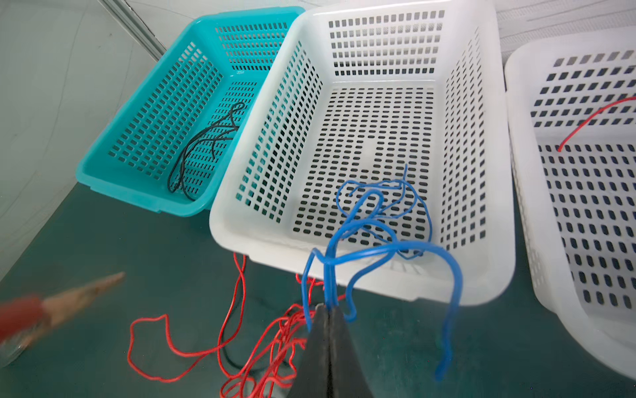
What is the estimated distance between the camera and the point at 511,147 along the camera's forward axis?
0.188 metres

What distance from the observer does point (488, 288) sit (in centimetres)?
14.9

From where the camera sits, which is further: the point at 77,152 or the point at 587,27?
the point at 77,152

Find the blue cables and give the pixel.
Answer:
(389, 196)

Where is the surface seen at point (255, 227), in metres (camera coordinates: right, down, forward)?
(-0.085, 0.038, 0.258)

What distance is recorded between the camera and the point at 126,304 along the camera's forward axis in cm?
33.3

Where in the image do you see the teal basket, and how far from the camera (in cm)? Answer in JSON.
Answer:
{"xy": [162, 96], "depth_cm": 40.2}

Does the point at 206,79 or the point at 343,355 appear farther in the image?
the point at 206,79

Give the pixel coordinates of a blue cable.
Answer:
(378, 251)

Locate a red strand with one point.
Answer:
[591, 117]

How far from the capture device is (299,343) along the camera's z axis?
246 millimetres

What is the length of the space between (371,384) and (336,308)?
198mm

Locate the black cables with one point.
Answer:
(185, 148)

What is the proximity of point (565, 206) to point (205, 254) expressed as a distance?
46.1cm

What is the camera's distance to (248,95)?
0.469 m

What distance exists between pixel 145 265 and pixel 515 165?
1.619ft

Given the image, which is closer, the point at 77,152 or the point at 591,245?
the point at 591,245

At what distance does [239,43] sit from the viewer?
444 millimetres

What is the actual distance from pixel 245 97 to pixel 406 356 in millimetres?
488

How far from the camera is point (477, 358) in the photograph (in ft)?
0.701

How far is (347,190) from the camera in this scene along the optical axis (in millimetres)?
312

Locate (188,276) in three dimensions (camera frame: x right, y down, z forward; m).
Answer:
(-0.206, 0.116, 0.327)
